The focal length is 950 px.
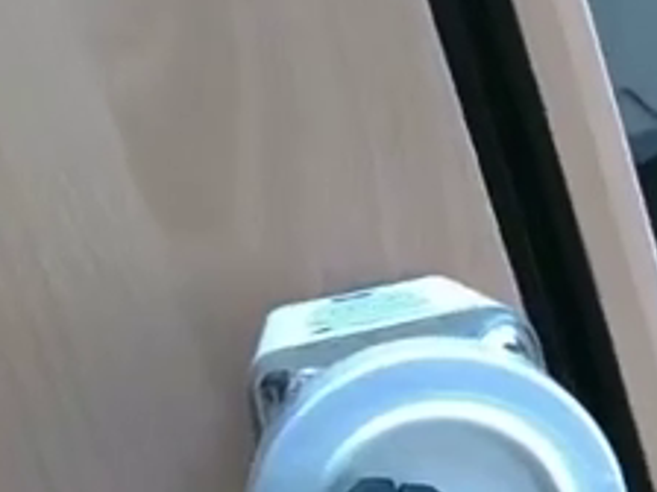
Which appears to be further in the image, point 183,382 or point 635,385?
point 635,385

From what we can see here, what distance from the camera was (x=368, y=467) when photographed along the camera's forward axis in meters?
0.11

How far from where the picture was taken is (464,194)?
20.6 cm

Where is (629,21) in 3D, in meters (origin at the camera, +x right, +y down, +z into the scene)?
(0.318, -0.234, 1.044)

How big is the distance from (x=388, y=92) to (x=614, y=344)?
0.09 m

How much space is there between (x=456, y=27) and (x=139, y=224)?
0.09 m

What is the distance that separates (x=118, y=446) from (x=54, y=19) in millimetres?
92

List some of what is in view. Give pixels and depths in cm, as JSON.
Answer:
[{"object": "white-lidded jar", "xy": [447, 484], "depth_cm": 10.7}]

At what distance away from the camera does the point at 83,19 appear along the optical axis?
20.3 centimetres

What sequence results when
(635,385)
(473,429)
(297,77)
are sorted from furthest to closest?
(635,385), (297,77), (473,429)

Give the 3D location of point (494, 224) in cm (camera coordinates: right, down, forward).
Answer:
(3.5, -0.4, 20.6)

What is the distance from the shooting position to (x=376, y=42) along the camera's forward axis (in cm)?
20.4

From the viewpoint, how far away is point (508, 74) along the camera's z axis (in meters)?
0.23

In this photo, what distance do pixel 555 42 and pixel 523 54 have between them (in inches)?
0.47

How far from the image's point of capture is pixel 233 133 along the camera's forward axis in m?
0.20

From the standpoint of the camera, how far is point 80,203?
20.4 cm

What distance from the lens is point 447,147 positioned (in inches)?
8.07

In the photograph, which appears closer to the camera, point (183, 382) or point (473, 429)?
point (473, 429)
